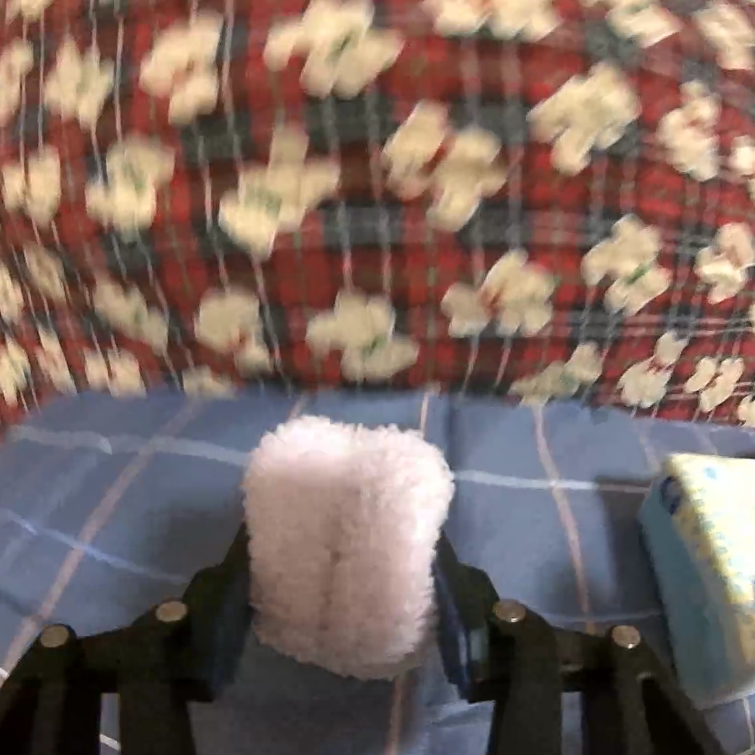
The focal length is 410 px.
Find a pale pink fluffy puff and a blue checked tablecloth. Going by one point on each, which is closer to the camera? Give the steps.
Pale pink fluffy puff: pixel (346, 547), depth ≈ 10.1 cm
Blue checked tablecloth: pixel (52, 507), depth ≈ 21.9 cm
Depths: 10.1 < 21.9
Answer: pale pink fluffy puff
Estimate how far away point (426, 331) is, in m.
0.270
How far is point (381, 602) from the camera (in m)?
0.093
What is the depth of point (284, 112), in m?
0.184
